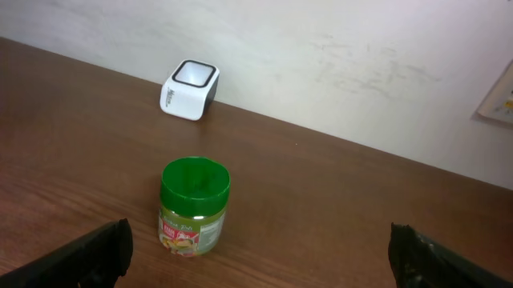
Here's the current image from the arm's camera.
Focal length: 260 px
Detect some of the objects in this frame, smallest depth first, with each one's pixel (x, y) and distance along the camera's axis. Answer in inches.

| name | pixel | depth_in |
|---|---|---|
| green lidded jar | [195, 190] | 9.3 |
| white barcode scanner | [187, 94] | 20.0 |
| white wall socket | [498, 105] | 20.4 |

